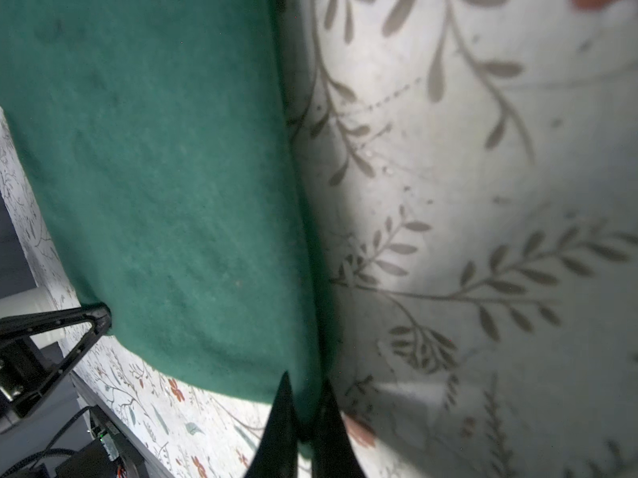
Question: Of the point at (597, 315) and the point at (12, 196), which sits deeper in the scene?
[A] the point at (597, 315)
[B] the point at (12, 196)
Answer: [B]

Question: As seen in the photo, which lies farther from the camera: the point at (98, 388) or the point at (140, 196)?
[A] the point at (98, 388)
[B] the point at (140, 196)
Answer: [A]

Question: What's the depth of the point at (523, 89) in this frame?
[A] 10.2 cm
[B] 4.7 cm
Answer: [B]

